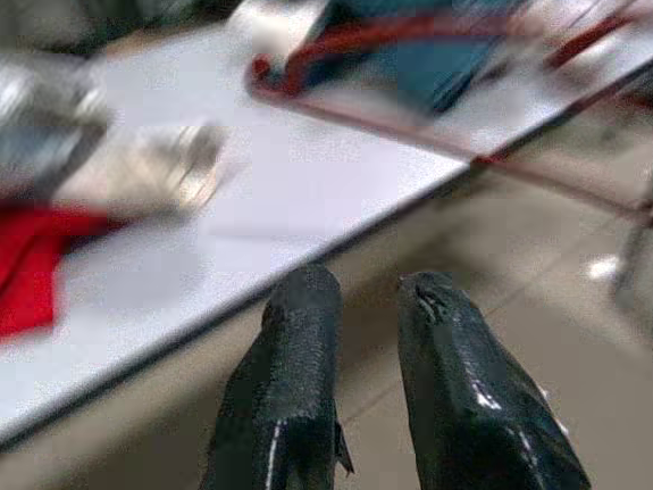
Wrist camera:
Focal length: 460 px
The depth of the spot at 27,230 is 12.0in.
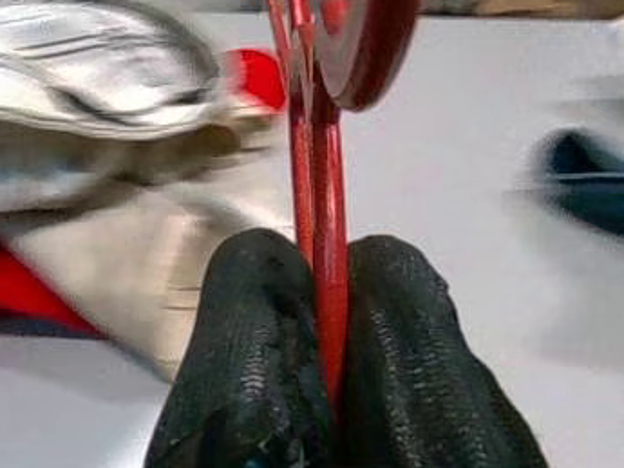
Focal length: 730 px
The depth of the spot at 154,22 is 16.9in.
